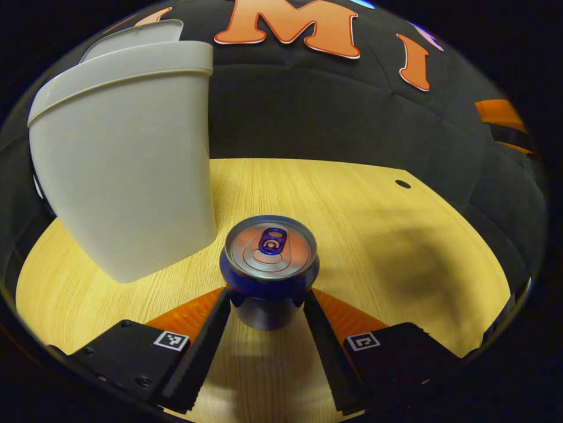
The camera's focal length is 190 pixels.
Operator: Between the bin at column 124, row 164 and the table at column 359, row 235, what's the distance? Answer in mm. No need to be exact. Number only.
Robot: 354
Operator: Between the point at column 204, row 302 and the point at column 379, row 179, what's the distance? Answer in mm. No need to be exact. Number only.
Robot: 576
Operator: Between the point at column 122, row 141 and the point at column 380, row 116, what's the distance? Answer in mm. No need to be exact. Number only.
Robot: 610
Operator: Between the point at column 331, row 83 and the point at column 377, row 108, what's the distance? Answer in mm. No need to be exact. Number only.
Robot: 168
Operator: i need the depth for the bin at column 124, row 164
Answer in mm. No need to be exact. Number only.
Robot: 121
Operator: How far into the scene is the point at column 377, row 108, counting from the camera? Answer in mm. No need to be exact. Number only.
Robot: 422
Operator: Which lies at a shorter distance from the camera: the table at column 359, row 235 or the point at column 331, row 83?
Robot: table at column 359, row 235
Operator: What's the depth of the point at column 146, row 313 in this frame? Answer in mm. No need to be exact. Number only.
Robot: 156
